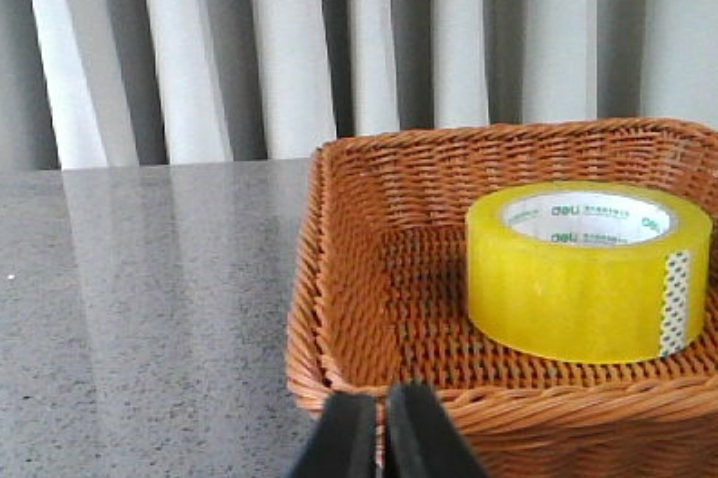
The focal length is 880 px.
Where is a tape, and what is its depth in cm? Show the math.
Position in the image: (586, 270)
Opposite edges: (469, 272), (706, 272)
Span in pixels = 706 - 469 = 237 px
True span ≈ 10.6 cm
Depth = focal length × true span / span in pixels = 880 × 10.6 / 237 = 39.4 cm
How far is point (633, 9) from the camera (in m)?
0.78
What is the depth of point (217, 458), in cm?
35.4
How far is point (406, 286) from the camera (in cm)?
48.2
